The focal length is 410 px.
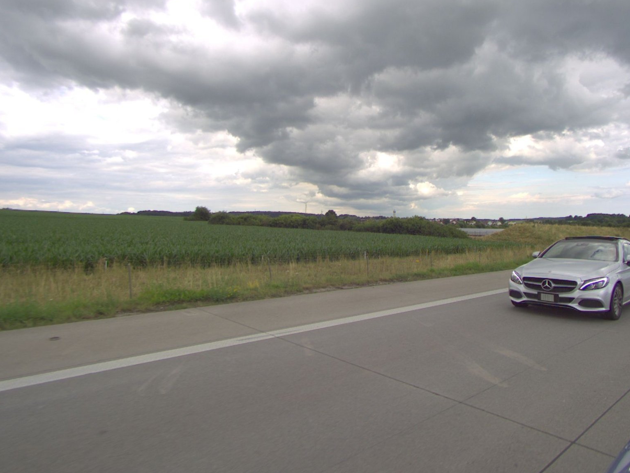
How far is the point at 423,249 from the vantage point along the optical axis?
126 ft

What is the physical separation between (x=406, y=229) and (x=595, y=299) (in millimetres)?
73184

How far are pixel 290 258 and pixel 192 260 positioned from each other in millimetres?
6988

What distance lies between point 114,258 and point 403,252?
78.4ft

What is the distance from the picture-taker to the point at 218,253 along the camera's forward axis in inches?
996

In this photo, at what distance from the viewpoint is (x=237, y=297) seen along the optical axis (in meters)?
9.13

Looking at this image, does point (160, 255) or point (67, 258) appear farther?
point (160, 255)

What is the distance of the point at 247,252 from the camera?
27.1 m

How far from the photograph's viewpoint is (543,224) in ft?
239

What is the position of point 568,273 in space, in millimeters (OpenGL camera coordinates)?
(4606, -641, -7319)

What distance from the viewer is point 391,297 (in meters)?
9.34

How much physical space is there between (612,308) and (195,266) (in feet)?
62.7

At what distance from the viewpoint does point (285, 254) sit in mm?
28461

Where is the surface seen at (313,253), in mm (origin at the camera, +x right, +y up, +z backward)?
(-69, -1221, -30160)

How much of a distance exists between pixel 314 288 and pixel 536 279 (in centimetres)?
521

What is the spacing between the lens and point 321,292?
9983 millimetres

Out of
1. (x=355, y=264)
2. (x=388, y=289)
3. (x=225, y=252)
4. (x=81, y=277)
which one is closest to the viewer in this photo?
(x=388, y=289)

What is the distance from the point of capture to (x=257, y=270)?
24075 mm

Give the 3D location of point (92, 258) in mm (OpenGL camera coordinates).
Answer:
(-11412, -1059, -21188)

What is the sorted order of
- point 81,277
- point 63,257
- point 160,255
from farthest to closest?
point 160,255 > point 63,257 > point 81,277

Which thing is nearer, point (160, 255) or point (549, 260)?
point (549, 260)

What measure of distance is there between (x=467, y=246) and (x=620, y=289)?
1539 inches

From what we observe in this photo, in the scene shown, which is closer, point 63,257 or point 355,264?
point 63,257
